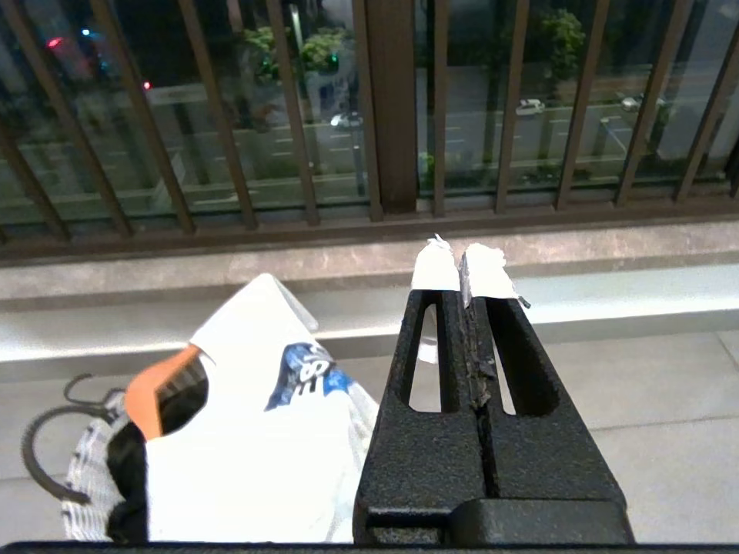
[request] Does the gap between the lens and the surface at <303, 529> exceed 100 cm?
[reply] no
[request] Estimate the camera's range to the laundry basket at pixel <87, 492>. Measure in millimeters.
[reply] 687 mm, roughly.
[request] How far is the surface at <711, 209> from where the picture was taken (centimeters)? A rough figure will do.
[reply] 95 cm from the camera.
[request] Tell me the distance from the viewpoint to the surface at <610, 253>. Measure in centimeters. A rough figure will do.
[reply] I'd estimate 95 cm.
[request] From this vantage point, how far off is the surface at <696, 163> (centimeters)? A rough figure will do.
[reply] Around 91 cm.
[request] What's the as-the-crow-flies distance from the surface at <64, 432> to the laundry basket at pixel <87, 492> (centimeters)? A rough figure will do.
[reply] Somewhere around 50 cm.
